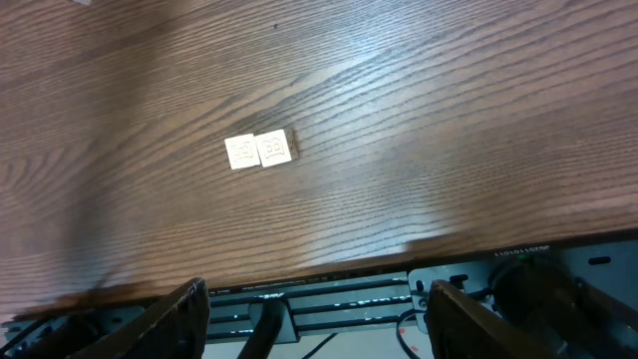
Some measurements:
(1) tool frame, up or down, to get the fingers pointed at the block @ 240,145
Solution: For pointing at the block @ 240,145, the required vertical shift in gripper coordinates is down.
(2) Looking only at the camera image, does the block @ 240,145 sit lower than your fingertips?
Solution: No.
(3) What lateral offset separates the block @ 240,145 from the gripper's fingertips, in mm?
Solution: 73 mm left to line up with the block @ 240,145.
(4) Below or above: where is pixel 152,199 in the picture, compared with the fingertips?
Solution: Pixel 152,199 appears above the fingertips in the picture.
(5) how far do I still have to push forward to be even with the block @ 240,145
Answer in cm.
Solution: I'd say 22.1 cm.
